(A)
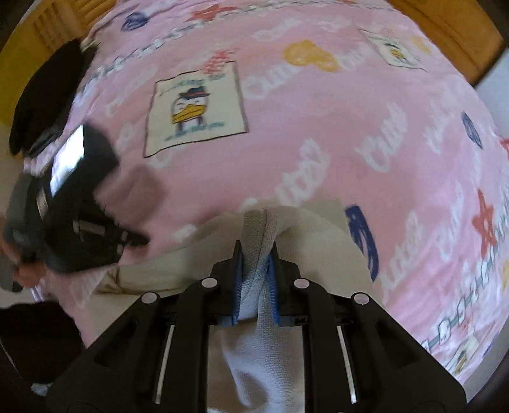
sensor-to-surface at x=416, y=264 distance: 20.2 centimetres
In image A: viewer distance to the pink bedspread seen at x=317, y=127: 26.3 centimetres
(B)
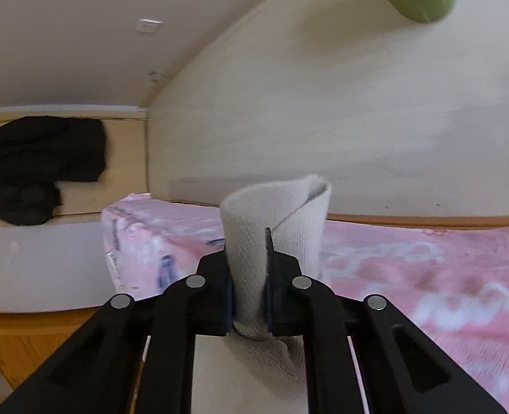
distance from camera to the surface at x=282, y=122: 75.7 centimetres
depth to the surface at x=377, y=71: 48.1 centimetres
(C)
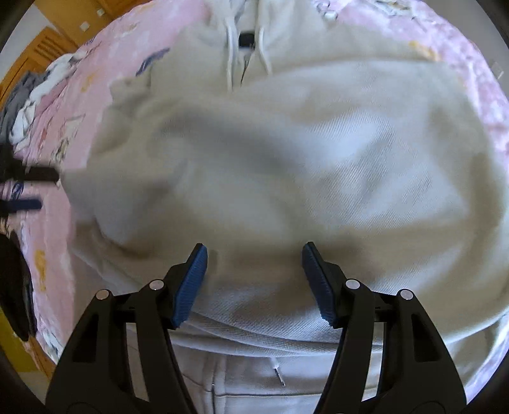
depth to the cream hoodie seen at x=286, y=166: 13.6 centimetres
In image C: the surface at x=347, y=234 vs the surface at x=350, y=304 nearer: the surface at x=350, y=304
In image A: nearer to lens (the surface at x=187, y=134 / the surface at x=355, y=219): the surface at x=355, y=219
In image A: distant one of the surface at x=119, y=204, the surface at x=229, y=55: the surface at x=229, y=55
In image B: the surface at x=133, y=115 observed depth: 186.6 centimetres
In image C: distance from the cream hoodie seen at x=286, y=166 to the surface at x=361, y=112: 7.8 centimetres
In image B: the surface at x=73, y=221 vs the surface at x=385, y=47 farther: the surface at x=73, y=221
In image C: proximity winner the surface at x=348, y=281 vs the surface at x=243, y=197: the surface at x=348, y=281
